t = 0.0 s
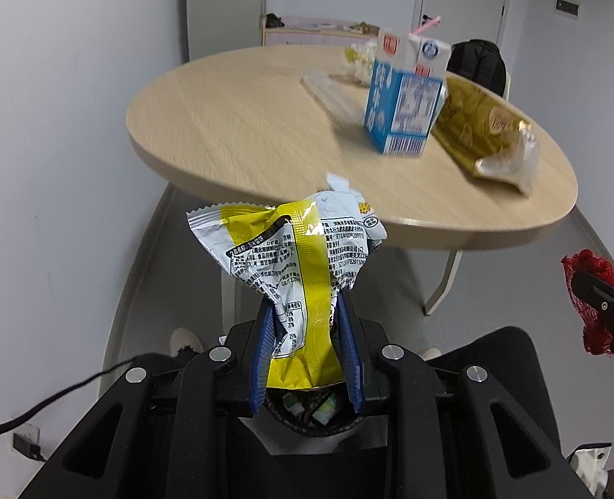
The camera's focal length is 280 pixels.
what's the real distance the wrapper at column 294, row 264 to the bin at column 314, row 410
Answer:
745 millimeters.
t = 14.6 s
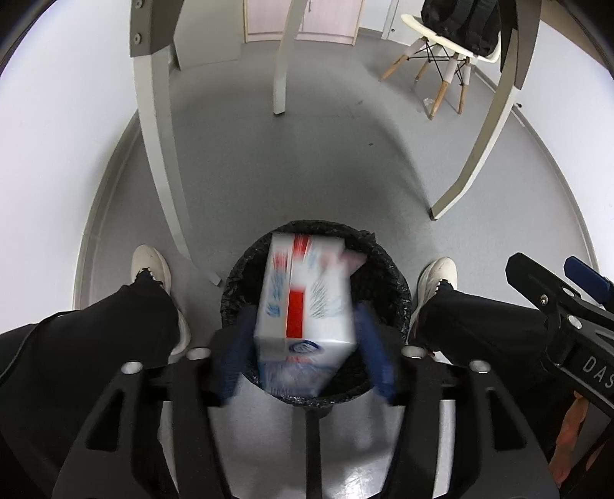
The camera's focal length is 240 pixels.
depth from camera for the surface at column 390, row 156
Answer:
756 millimeters.
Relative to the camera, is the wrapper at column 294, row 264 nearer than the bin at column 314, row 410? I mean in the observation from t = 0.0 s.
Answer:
Yep.
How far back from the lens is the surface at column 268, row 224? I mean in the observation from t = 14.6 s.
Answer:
619 millimeters.
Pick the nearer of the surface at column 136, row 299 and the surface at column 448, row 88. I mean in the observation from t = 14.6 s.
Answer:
The surface at column 136, row 299.
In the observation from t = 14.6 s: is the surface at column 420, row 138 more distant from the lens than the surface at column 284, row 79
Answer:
Yep.
